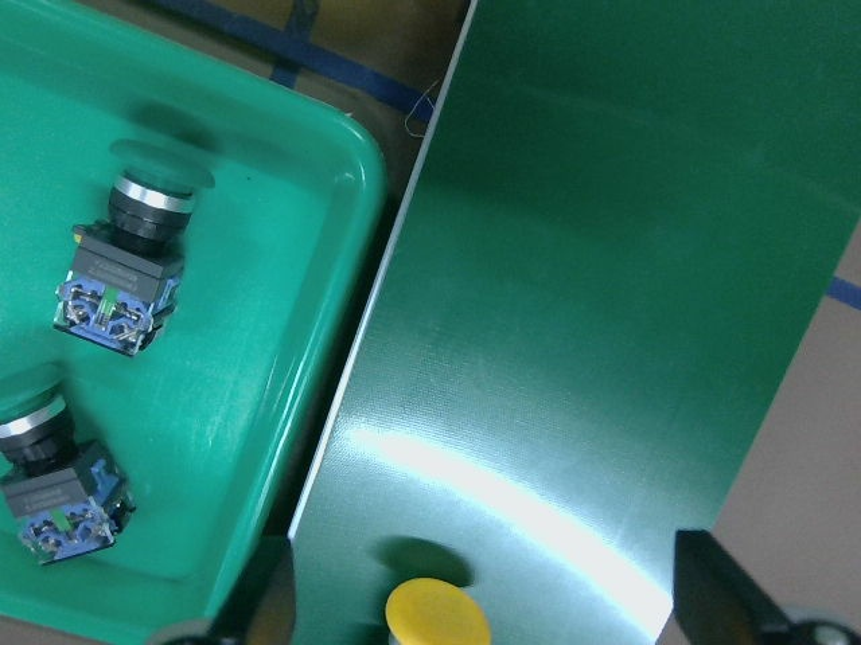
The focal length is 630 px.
pre-approach fingertip alignment for the yellow-capped button ... Left: 0.01 meters, then down: 0.05 meters
jaw tips to the yellow-capped button forward along the tool axis ... 0.06 meters
